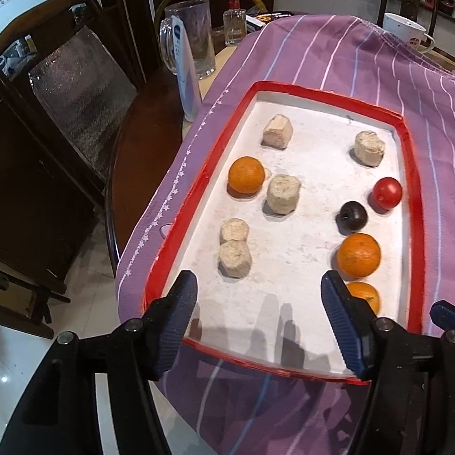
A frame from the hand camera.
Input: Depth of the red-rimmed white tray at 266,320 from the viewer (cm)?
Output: 17.7
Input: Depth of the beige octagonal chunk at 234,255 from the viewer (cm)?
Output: 17.8
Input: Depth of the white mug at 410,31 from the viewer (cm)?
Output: 35.6
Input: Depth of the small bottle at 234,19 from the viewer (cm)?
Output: 44.5
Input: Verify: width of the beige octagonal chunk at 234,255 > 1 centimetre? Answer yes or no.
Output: yes
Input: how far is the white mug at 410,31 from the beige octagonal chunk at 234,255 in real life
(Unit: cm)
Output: 56.2
